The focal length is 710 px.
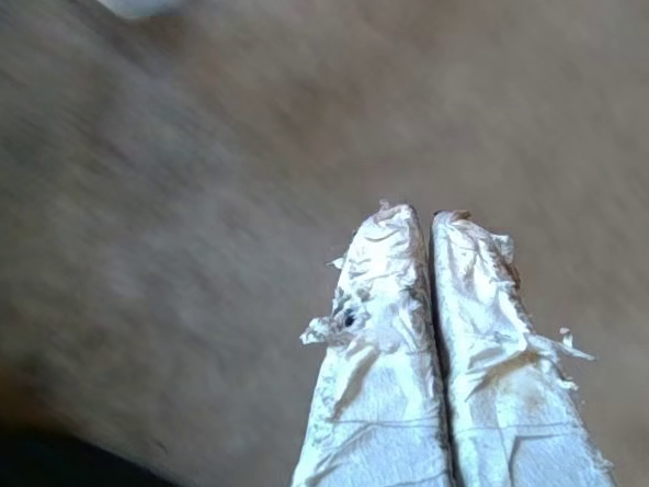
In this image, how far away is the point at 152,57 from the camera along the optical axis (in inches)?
19.72

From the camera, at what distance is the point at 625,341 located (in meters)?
0.530

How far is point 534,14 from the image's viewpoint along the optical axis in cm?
48.1

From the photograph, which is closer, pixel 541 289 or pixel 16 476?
pixel 16 476

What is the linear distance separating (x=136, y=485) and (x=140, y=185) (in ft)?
0.715

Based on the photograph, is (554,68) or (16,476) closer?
(16,476)

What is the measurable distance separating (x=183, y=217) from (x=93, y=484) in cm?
19.7

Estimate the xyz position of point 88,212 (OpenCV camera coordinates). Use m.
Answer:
(-0.173, -0.022, 0.529)

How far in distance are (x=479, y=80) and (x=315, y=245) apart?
16.6 centimetres

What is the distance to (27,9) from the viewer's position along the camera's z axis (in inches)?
19.60

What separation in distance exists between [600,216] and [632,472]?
217 millimetres

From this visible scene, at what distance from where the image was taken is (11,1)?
0.497 m

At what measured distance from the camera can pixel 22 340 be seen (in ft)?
1.827

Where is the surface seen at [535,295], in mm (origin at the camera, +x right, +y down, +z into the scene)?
(159, 40, 524)

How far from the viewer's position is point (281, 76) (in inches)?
19.69

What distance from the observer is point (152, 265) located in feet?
1.757

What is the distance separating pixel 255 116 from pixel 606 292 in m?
0.292

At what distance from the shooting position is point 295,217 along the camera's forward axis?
0.522 metres

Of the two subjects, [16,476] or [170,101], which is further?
[170,101]

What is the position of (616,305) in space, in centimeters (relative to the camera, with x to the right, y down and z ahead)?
(22.3, 4.8, 52.4)

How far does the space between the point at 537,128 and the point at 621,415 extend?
23.9 centimetres
